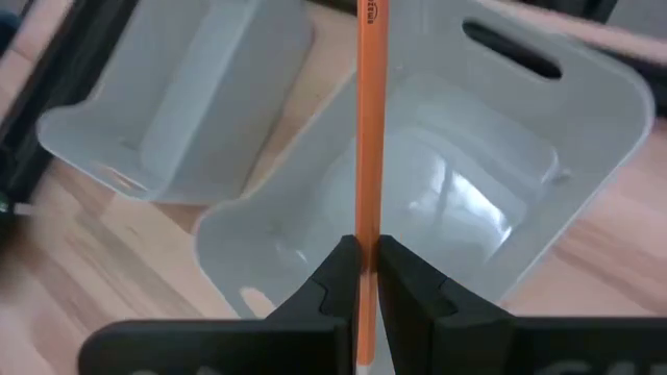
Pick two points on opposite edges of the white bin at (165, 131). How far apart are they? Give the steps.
Physical size ~ 14.4 cm
Opposite edges: (115, 50), (270, 126)
Apparent size = sqrt((270 - 115)**2 + (126 - 50)**2) = 173 px
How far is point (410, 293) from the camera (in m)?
0.072
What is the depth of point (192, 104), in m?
0.313
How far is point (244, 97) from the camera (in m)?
0.231
